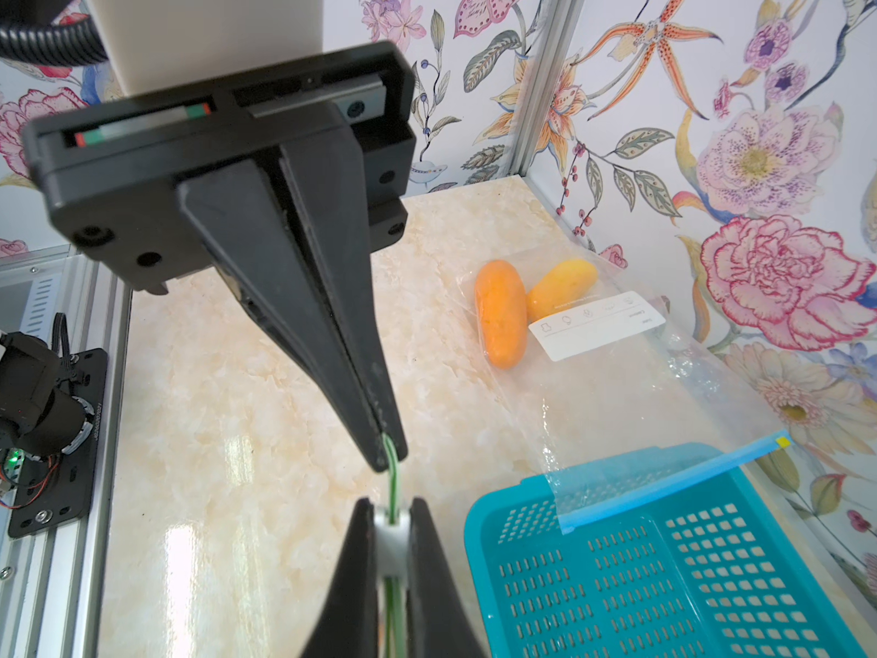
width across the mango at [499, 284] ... 0.061 metres
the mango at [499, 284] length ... 0.144 metres
